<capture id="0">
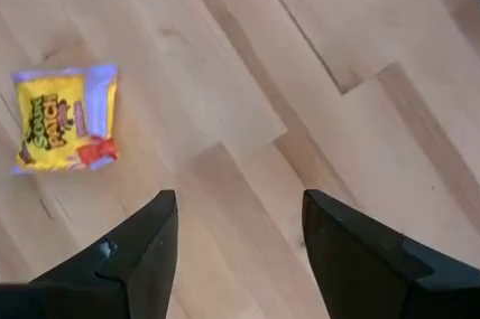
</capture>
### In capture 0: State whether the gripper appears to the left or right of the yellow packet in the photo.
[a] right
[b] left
[a] right

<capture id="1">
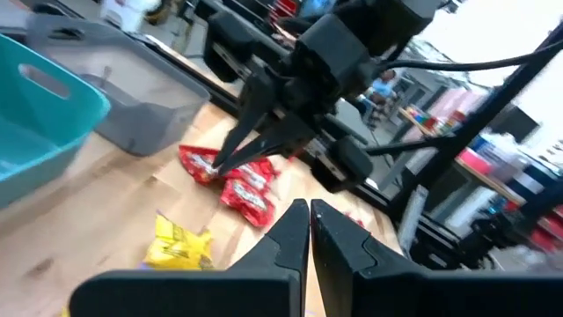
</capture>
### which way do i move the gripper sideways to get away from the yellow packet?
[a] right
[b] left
[a] right

